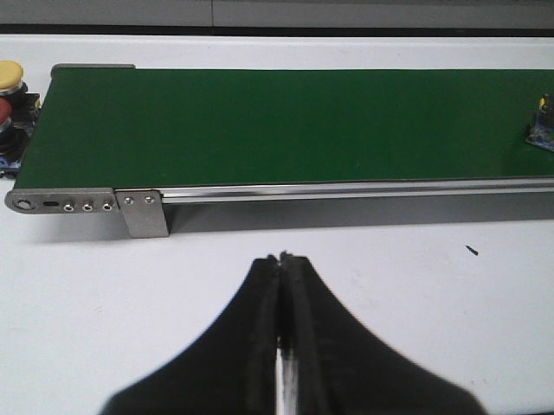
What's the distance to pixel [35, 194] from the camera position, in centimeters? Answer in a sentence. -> The depth of pixel [35, 194] is 32.9 cm.
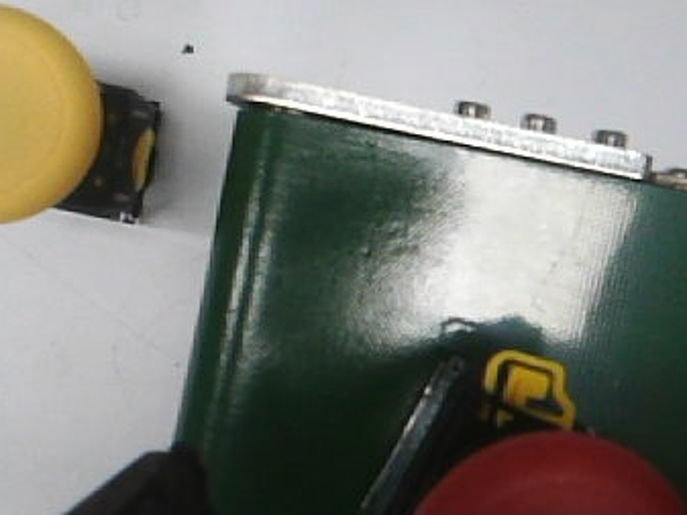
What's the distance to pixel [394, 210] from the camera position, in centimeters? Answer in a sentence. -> The depth of pixel [394, 210] is 18.9 cm.
